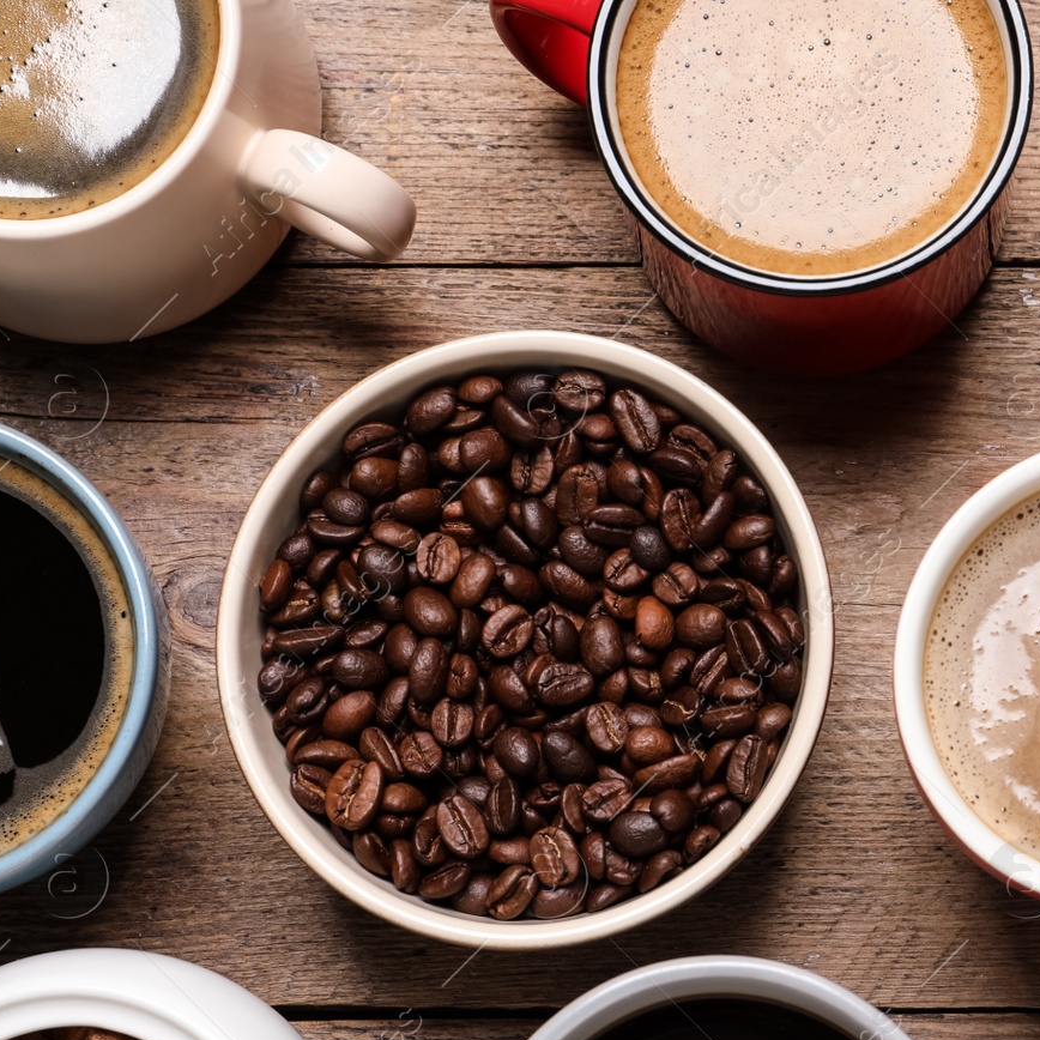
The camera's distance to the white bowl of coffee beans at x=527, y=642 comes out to 46 centimeters.
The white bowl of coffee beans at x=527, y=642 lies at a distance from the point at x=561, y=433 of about 4 centimeters.
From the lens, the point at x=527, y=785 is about 46 centimeters away.
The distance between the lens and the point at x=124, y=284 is 46 centimeters.
